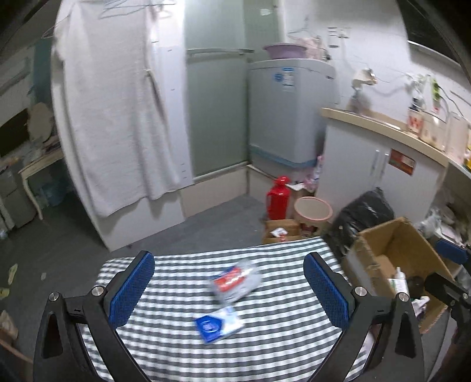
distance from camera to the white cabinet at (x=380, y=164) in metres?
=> 0.648 metres.
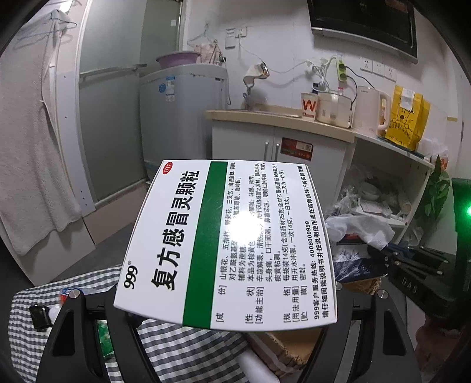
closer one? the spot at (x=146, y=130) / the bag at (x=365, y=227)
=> The bag at (x=365, y=227).
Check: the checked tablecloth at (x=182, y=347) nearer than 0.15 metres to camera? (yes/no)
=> No.
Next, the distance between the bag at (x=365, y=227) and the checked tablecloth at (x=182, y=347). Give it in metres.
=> 0.319 metres.
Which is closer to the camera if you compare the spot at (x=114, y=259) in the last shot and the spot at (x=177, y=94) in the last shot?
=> The spot at (x=177, y=94) in the last shot.
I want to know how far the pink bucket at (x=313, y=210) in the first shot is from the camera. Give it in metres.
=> 1.023 metres.
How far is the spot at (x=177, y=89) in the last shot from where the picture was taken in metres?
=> 0.797 metres.
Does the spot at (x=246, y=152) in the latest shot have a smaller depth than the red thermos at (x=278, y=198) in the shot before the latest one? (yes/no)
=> Yes.
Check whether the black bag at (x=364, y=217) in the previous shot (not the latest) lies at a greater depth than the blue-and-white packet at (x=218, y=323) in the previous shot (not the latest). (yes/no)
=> Yes.
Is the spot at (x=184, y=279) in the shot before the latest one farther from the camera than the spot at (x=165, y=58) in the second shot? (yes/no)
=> No.
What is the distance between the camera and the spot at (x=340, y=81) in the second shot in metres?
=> 0.758 metres.
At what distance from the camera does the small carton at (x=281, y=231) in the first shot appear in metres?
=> 0.840 metres.
